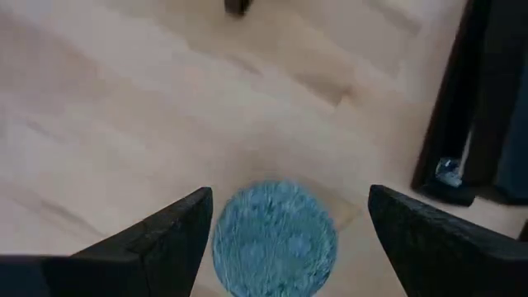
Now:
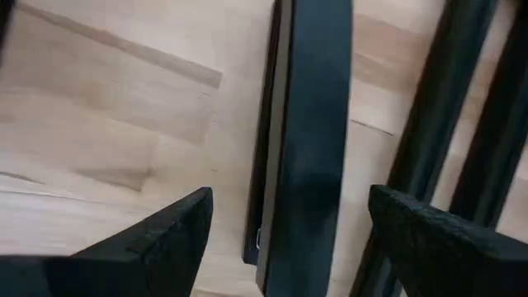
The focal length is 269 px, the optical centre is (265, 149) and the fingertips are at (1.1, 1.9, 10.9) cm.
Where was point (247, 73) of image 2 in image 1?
[445, 19]
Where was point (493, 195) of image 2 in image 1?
out of view
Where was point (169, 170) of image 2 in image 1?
[363, 92]
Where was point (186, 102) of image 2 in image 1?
[387, 39]
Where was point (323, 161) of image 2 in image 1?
out of view
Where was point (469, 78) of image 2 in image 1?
out of view
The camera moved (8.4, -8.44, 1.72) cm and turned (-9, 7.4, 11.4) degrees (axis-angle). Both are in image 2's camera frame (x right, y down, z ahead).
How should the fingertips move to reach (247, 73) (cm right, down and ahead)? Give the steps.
Same point in image 1: (445, 19)
Lens distortion: small
With the camera's turn undone = (445, 19) rotated by (9, -7.4, -11.4) degrees = (380, -58)
Disparity in x = 380 - 247 = 133 px
Pixels from centre = 380 - 265 = 115 px
Depth = (focal length * move right - pixels from centre * move ahead) / disparity = (269 * 8.4 - 115 * 1.72) / 133 = (2259.6 - 197.8) / 133 = 2061.8 / 133 = 15.5 cm
Right of the camera = (x - centre x) * depth / focal length = (247 - 265) * 15.5 / 269 = -1.0 cm
Down from the camera = (y - centre y) * depth / focal length = (73 - 149) * 15.5 / 269 = -4.4 cm
From the fingertips = (right, down, depth) - fingertips = (-1.0, -4.4, 15.5) - (1.1, 1.9, 10.9) = (-2.1, -6.3, 4.6) cm
Is that point where the fingertips would close? no
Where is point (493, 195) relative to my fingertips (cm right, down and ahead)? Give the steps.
Same point in image 1: out of view, so can't triangulate
Estimated depth ~ 17.3 cm
Right of the camera ~ 14.9 cm
Down from the camera ~ 3.0 cm
From the fingertips = (right, down, depth) - fingertips = (14.9, 3.0, 17.3) - (1.1, 1.9, 10.9) = (13.8, 1.1, 6.4) cm
Is that point where the fingertips would close? no
